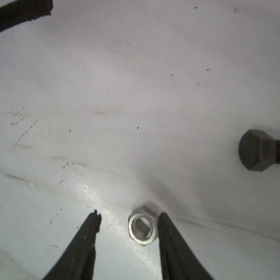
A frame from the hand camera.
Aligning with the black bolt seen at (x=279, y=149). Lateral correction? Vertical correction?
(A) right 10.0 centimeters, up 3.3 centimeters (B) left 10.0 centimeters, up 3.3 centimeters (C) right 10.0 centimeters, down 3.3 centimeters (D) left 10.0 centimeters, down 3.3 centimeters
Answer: A
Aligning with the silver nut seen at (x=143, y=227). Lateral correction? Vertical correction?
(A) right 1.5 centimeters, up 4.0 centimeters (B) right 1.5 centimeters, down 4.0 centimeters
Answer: B
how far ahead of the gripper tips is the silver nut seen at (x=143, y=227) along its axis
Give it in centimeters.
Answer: 2.4 centimeters
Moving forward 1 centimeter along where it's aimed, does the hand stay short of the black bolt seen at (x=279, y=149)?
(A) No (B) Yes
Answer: B
